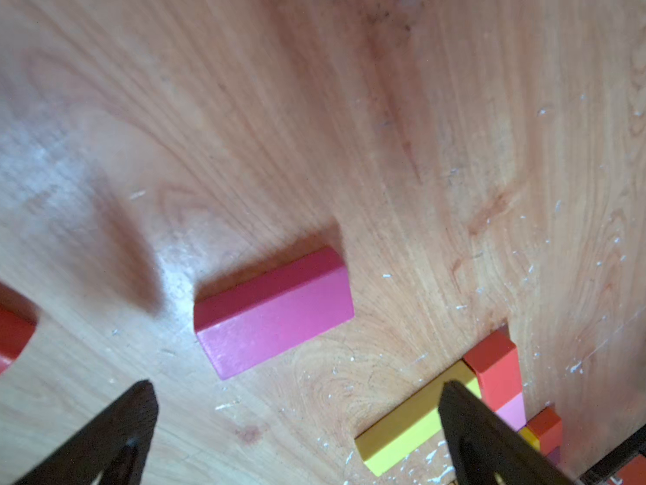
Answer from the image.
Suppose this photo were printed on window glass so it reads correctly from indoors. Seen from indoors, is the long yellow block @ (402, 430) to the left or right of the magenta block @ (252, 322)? right
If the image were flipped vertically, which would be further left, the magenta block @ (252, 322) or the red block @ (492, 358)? the magenta block
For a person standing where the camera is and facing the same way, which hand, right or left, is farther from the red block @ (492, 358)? left
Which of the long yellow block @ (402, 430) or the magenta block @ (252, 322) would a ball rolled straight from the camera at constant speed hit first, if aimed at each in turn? the magenta block
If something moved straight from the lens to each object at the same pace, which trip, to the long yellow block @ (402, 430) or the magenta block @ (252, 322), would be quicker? the magenta block
